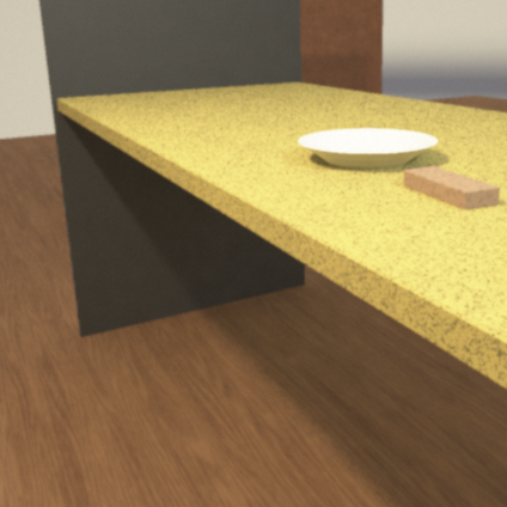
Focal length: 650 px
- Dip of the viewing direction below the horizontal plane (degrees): 20
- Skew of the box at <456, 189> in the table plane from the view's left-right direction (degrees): 70
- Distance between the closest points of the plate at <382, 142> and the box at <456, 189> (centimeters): 5.1
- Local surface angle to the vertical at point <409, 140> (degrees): 56
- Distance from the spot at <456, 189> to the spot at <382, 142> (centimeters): 27.4
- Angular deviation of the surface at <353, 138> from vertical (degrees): 57
